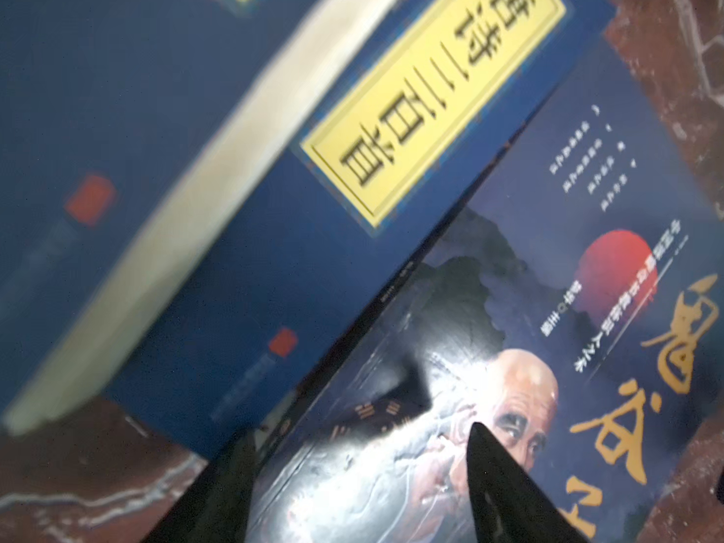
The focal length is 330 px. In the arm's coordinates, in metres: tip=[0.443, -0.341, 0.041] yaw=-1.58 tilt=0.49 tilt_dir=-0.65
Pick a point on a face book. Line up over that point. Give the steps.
Face book: at (554, 314)
Where the gripper would land: (357, 428)
Offset right in the image ≈ 0.070 m
Offset up in the image ≈ 0.028 m
Image right, in the arm's axes = (cos(yaw), sin(yaw)) = (cos(-1.58), sin(-1.58)) = (-0.009, -1.000)
Image up, in the arm's axes = (-sin(yaw), cos(yaw)) = (1.000, -0.009)
Move = offset right × image right + offset up × image up = 0.070 × (-0.009, -1.000) + 0.028 × (1.000, -0.009) = (0.027, -0.070) m
Goal = tip + move = (0.443, -0.341) + (0.027, -0.070) = (0.470, -0.411) m
Distance to move = √(0.027² + (-0.070)²) = 0.075 m
Lined up already (within 0.02 m)? 0.075 ≥ 0.02, so no
